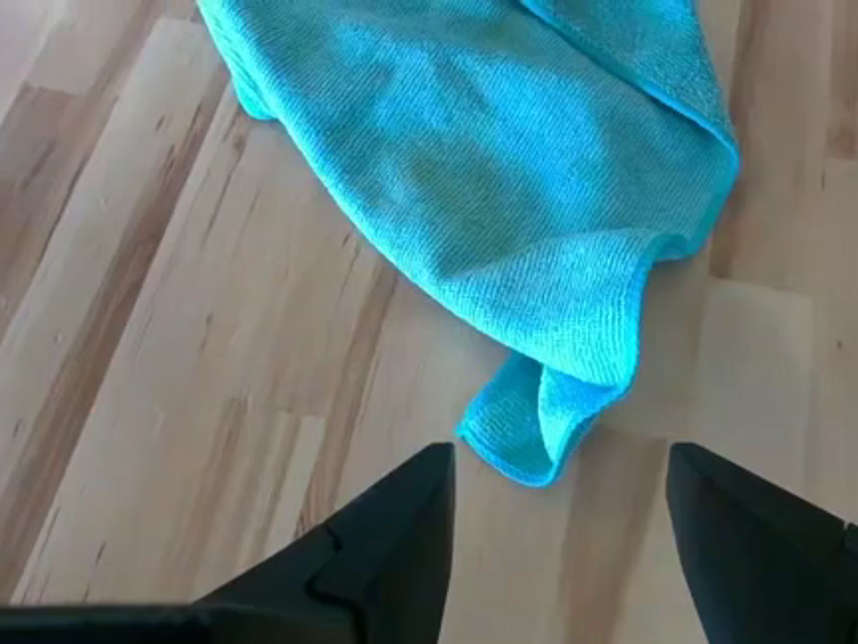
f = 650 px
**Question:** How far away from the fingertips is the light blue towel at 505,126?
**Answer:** 200 millimeters

